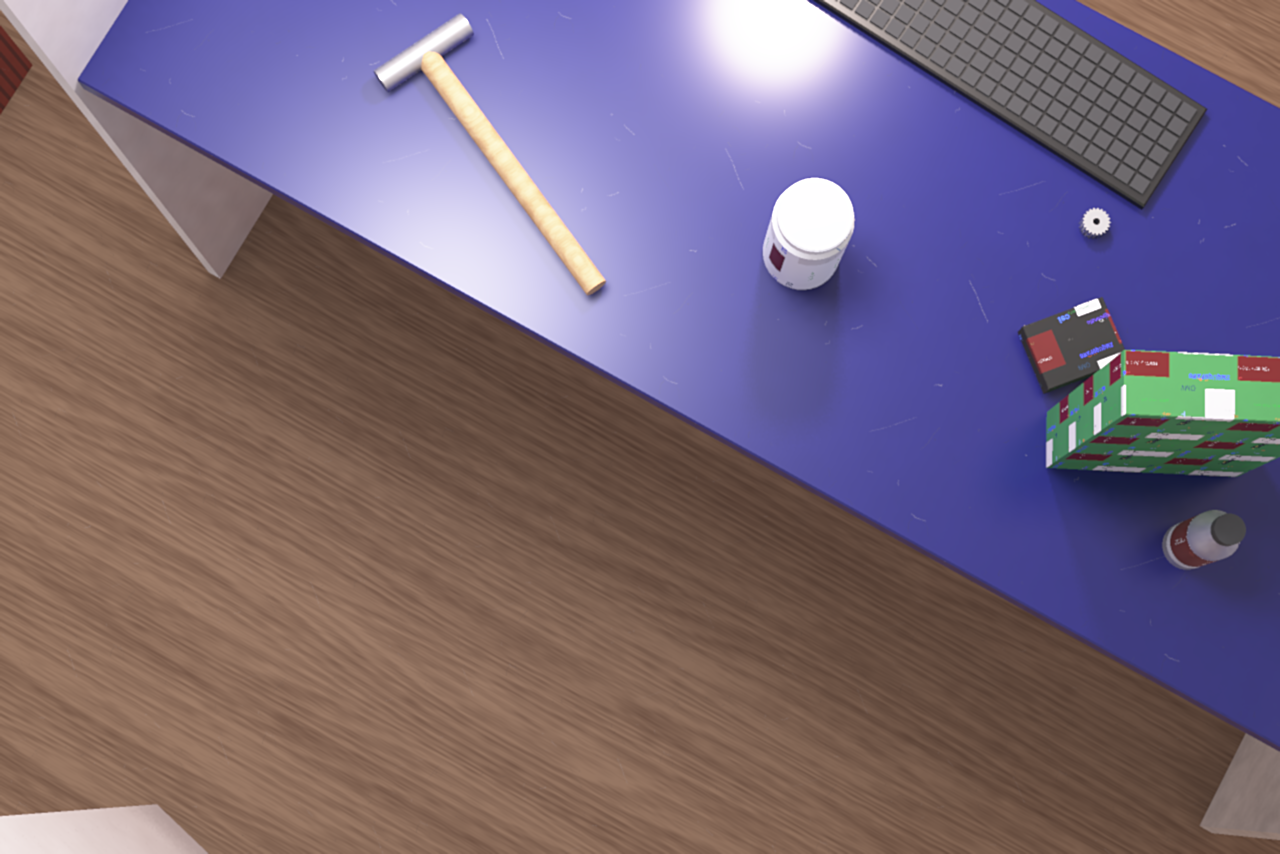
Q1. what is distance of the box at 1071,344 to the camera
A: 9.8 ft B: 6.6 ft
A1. B: 6.6 ft

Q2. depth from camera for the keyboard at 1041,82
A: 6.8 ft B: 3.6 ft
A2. A: 6.8 ft

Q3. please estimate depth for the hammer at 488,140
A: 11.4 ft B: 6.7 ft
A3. B: 6.7 ft

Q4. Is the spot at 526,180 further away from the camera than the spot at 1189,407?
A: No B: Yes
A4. B: Yes

